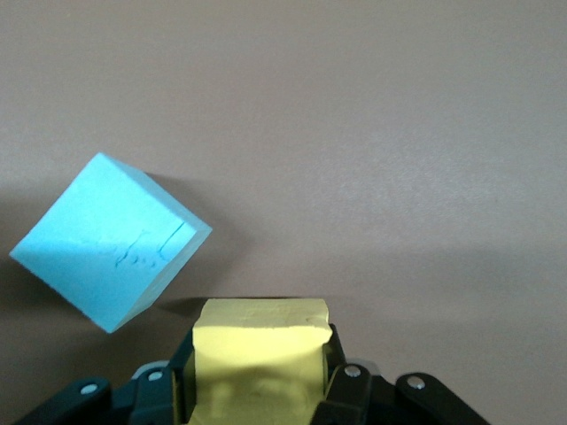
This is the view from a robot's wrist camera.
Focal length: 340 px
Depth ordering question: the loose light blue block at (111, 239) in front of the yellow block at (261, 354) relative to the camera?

No.

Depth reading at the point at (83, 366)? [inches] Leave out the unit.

8.2

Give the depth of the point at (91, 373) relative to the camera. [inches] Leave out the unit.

8.3

